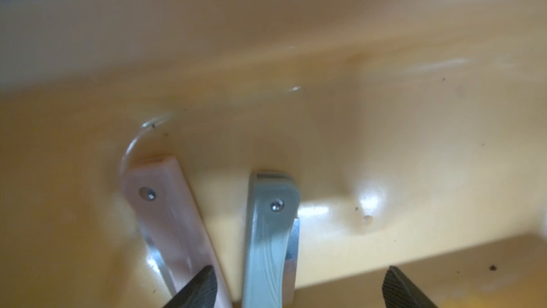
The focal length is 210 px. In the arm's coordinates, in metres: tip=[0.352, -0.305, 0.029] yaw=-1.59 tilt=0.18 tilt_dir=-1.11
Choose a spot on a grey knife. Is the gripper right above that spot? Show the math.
Grey knife: at (266, 256)
Where the gripper would land: (294, 262)
Gap right in the image ≈ -0.012 m
Gap up in the image ≈ 0.010 m
Image right, in the arm's axes = (cos(yaw), sin(yaw)) = (cos(-1.59), sin(-1.59)) = (-0.019, -1.000)
Image up, in the arm's axes = (-sin(yaw), cos(yaw)) = (1.000, -0.019)
Move = gap right × image right + gap up × image up = -0.012 × (-0.019, -1.000) + 0.010 × (1.000, -0.019) = (0.010, 0.012) m
Goal = tip + move = (0.352, -0.305) + (0.010, 0.012) = (0.362, -0.293) m
Distance to move = √(0.010² + 0.012²) = 0.016 m
Lined up (within 0.02 m)? 0.016 < 0.02, so yes
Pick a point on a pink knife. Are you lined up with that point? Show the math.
Pink knife: at (174, 220)
Where the gripper would land: (294, 262)
Gap right in the image ≈ -0.048 m
Gap up in the image ≈ 0.031 m
Image right, in the arm's axes = (cos(yaw), sin(yaw)) = (cos(-1.59), sin(-1.59)) = (-0.019, -1.000)
Image up, in the arm's axes = (-sin(yaw), cos(yaw)) = (1.000, -0.019)
Move = gap right × image right + gap up × image up = -0.048 × (-0.019, -1.000) + 0.031 × (1.000, -0.019) = (0.032, 0.047) m
Goal = tip + move = (0.352, -0.305) + (0.032, 0.047) = (0.384, -0.258) m
Distance to move = √(0.032² + 0.047²) = 0.057 m
Lined up (within 0.02 m)? 0.057 ≥ 0.02, so no
